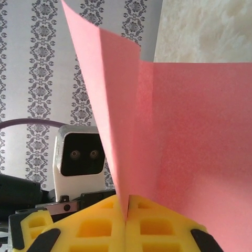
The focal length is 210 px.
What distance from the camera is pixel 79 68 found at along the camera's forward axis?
65.2cm

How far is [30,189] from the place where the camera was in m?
0.236

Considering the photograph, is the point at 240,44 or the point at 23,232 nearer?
the point at 23,232

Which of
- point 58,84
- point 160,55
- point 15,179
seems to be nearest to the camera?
point 15,179

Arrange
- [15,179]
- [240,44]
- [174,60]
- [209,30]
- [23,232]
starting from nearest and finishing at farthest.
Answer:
1. [23,232]
2. [15,179]
3. [240,44]
4. [209,30]
5. [174,60]

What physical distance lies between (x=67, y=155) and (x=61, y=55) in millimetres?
534

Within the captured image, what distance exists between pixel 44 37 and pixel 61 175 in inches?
21.97

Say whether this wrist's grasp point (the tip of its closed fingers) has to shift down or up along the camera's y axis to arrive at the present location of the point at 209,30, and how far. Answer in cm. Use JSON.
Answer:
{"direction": "up", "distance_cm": 20.1}

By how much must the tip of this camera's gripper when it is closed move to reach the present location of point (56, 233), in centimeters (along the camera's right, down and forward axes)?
(-2.1, -0.4, -3.2)

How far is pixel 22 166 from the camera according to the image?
0.665 m

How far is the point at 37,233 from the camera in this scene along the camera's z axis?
0.130 meters

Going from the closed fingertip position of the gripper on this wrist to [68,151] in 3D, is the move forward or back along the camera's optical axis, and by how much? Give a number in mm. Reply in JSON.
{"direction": "forward", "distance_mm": 87}

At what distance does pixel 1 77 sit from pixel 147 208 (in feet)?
2.205

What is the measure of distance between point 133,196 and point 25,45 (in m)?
0.659

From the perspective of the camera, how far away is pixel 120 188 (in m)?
0.070

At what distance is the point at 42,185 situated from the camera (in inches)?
27.19

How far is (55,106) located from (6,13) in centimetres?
29.2

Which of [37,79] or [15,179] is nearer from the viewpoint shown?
[15,179]

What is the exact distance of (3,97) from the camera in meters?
0.617

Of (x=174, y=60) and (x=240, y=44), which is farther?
(x=174, y=60)

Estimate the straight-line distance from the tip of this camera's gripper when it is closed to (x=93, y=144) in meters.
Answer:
0.103

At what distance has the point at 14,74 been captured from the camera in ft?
2.012

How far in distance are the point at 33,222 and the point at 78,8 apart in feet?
2.090

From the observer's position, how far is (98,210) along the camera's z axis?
2.93 inches

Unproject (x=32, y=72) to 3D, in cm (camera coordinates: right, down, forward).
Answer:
(-28.5, -16.2, 62.6)

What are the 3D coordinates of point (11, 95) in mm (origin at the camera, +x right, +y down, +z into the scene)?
(-348, -93, 622)

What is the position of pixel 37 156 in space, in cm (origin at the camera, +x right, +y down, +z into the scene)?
(-28.8, 9.8, 66.8)
